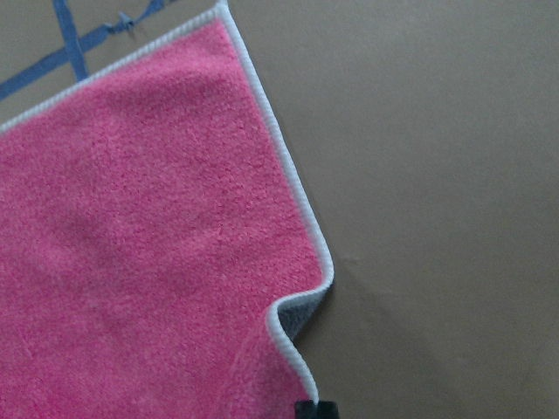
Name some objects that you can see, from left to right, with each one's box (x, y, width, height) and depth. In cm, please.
1. blue tape: [0, 0, 176, 100]; 23.3 cm
2. blue tape: [52, 0, 36, 81]; 24.0 cm

